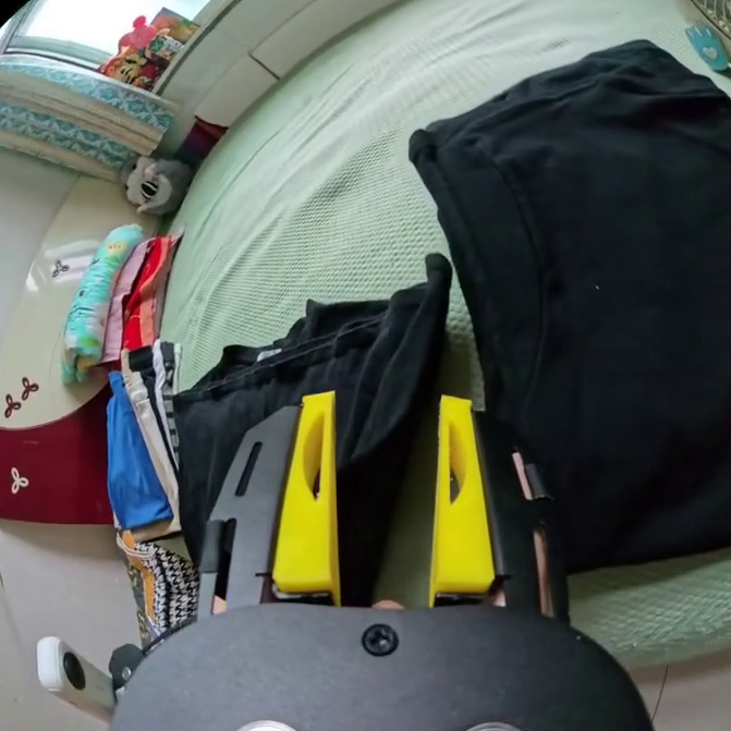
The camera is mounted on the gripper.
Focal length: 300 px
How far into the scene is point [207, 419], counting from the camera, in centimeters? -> 43.2 cm.
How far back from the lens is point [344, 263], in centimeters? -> 32.7 cm.
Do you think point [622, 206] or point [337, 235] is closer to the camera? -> Point [622, 206].
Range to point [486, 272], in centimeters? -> 15.8 cm.
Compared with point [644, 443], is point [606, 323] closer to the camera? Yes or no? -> No.
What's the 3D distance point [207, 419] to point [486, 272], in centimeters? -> 43.4 cm.
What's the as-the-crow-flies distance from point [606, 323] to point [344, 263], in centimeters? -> 26.5 cm.
